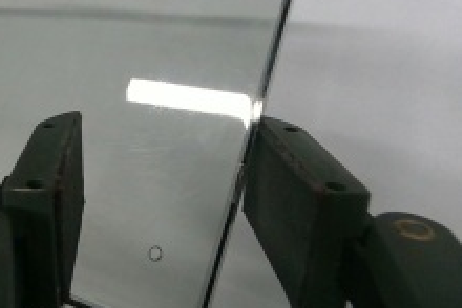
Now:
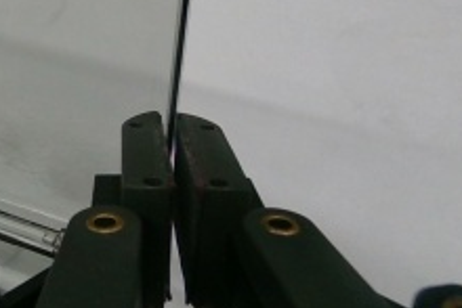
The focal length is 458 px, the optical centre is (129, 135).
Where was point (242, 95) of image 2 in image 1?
[334, 7]
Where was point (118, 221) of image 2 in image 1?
on the gripper
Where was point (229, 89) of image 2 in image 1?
[313, 1]
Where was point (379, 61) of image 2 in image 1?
out of view
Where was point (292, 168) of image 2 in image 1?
[425, 115]
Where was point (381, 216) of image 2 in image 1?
out of view
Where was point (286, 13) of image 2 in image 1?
out of view
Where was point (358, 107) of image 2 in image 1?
out of view
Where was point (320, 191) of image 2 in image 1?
out of view
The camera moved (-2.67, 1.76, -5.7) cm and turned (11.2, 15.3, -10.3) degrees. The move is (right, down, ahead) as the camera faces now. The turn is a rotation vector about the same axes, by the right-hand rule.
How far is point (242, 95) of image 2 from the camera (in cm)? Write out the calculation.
Match in image 1: (334, 7)
Lens distortion: small
Without the rotation = (334, 7) rotated by (-11.2, -15.3, 10.3) degrees = (206, 130)
Disparity in x = 206 − 242 = -36 px
Pixels from centre = 206 − 129 = 77 px
Depth = (focal length × move right − pixels from centre × move ahead) / disparity = (458 × (-2.67) − 77 × (-5.7)) / (-36) = (-1222.86 − (-438.9)) / (-36) = -783.96 / (-36) = 21.8 cm
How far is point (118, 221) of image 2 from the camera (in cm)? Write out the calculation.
Match in image 1: it moves with the camera, so can't triangulate
Depth by eye ≈ 7.1 cm
